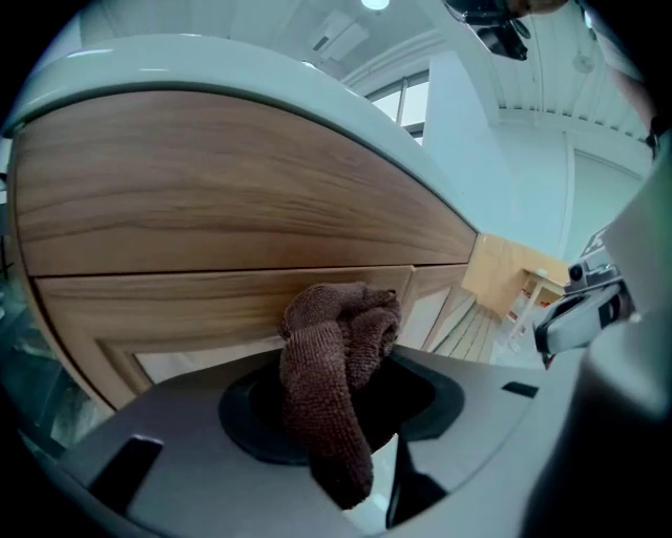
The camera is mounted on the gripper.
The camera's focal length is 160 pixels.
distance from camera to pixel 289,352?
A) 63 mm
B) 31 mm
A
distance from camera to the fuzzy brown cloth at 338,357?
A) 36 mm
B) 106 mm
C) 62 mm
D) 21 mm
C
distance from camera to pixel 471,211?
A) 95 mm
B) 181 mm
B
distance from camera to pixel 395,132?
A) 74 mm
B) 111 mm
A
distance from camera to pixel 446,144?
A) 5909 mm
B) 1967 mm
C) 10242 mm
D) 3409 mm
B
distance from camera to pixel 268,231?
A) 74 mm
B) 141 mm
A
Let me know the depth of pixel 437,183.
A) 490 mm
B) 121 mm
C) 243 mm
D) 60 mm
B
